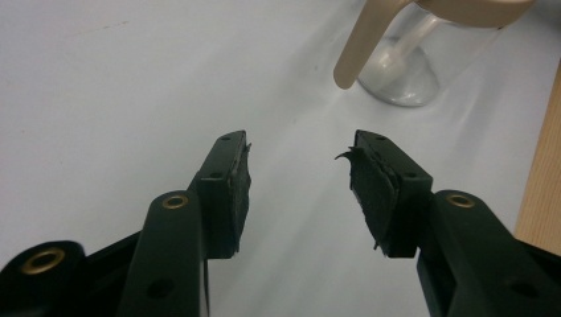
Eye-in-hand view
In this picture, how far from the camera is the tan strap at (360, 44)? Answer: Around 15.6 cm.
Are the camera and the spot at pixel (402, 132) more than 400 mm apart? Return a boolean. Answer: False
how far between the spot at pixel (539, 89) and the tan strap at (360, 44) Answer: Around 20.6 cm.
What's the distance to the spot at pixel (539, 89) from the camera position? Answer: Around 25.0 cm.
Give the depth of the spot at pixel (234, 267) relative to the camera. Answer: Around 15.6 cm.
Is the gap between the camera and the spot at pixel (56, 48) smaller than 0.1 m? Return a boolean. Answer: False
